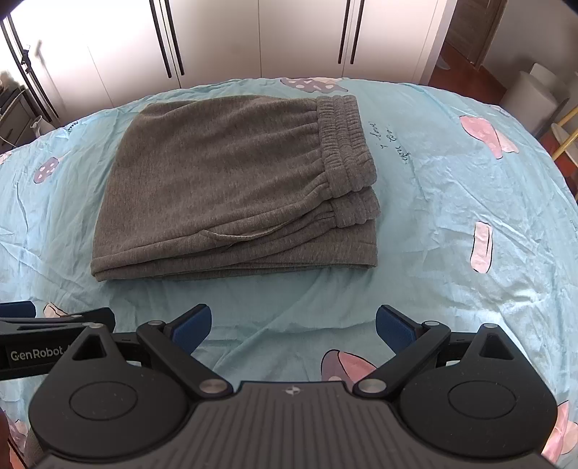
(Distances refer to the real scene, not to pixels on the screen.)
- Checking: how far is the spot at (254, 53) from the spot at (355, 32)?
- 19 inches
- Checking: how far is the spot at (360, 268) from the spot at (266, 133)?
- 8 inches
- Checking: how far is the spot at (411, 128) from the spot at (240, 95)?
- 11 inches
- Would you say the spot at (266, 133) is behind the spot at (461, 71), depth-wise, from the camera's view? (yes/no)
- No
